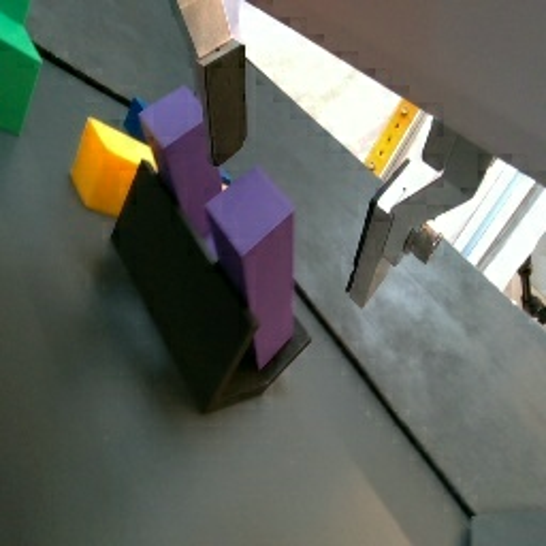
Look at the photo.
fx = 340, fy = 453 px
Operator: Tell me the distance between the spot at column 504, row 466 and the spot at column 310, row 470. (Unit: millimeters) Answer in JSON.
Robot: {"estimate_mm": 239}
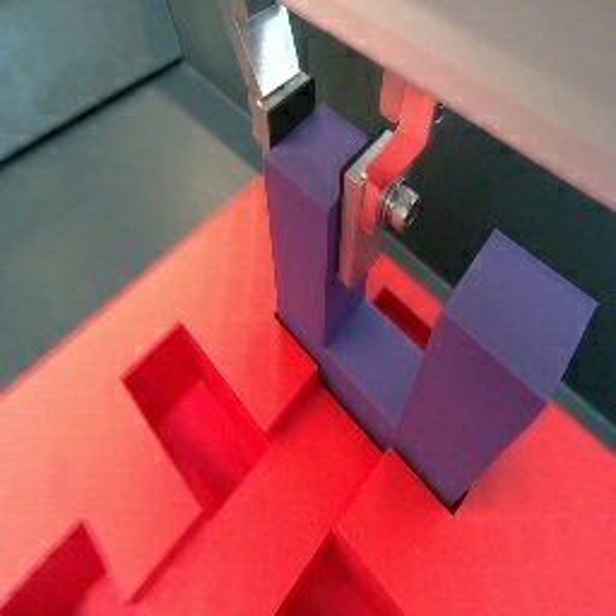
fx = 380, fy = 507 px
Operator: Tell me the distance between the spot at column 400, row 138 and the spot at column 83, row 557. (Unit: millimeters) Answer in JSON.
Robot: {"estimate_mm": 175}
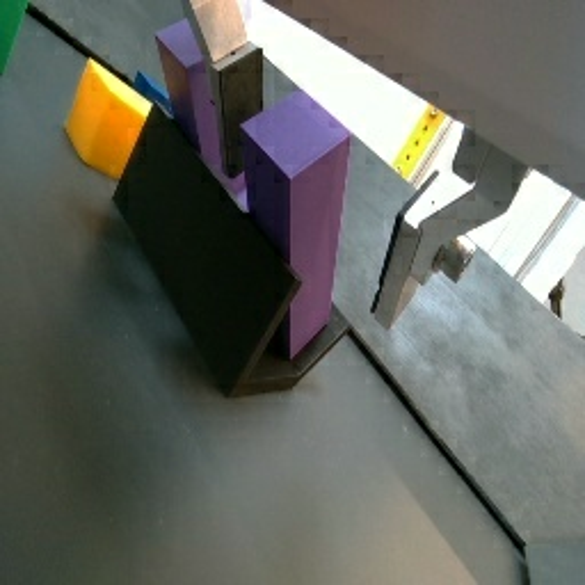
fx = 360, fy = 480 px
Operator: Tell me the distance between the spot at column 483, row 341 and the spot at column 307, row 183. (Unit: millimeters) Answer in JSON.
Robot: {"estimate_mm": 318}
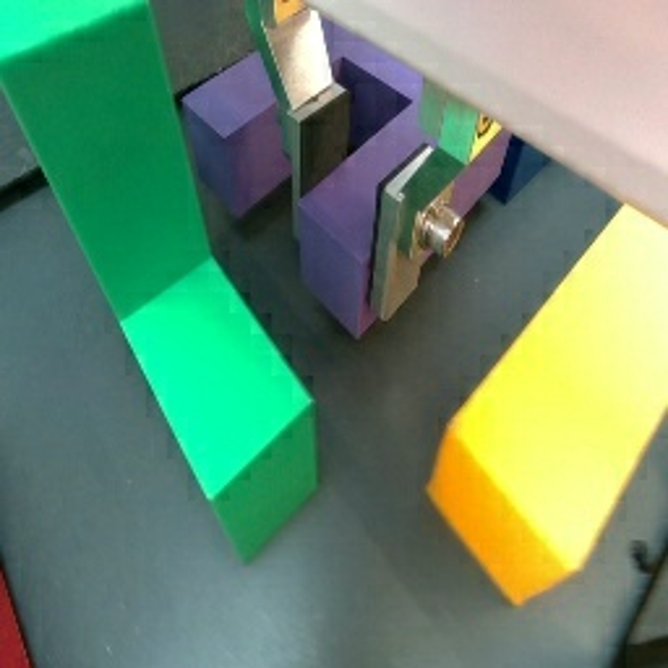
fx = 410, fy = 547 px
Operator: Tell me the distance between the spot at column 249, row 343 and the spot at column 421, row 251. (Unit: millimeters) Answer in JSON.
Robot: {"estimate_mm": 62}
